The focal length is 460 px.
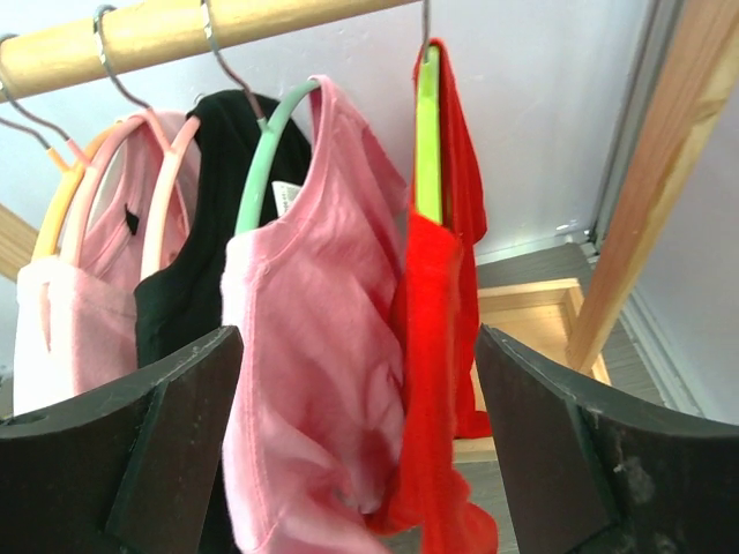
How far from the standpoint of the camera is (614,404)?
0.08 meters

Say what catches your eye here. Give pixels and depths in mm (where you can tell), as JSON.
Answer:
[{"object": "pink shirt", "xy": [313, 347], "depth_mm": 298}, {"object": "lime-green hanger", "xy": [427, 139]}, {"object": "wooden rod", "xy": [174, 28], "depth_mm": 222}, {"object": "mint hanger", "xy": [271, 151]}]

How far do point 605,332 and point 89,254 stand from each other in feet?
1.60

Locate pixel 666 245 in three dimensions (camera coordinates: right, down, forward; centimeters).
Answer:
(41.7, -5.1, 61.7)

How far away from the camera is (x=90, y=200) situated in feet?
0.91

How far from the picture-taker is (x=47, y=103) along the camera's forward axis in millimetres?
493

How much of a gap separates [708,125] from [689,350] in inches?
18.89

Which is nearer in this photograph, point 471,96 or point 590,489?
point 590,489

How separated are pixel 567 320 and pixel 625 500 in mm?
663

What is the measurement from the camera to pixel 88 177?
11.29 inches

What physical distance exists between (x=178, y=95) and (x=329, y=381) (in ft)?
1.24

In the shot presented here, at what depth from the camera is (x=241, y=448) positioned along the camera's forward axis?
212 mm

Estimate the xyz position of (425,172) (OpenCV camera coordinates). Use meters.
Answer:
(0.032, -0.057, 0.235)

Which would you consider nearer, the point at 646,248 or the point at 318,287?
the point at 318,287

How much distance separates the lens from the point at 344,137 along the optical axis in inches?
14.86

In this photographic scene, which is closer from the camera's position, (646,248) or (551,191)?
(646,248)

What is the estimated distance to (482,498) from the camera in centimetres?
57.2

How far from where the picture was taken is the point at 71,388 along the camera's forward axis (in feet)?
0.77
